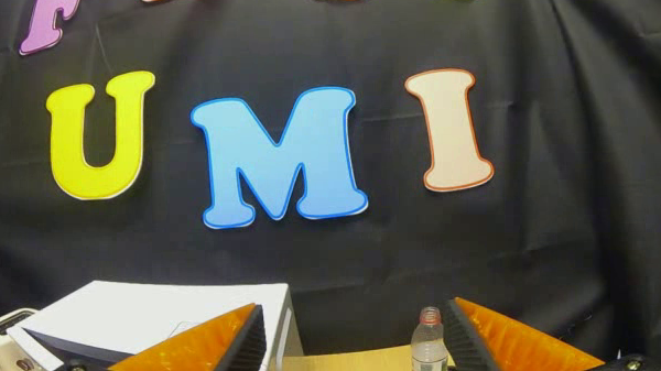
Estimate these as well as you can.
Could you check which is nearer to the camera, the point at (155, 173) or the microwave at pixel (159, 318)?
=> The microwave at pixel (159, 318)
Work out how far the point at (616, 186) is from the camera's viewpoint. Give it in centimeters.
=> 56.9cm
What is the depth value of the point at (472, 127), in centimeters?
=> 70.3cm
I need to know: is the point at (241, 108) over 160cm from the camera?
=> Nope
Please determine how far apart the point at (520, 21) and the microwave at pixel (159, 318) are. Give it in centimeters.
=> 101.8cm
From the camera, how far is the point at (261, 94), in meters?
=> 0.689m
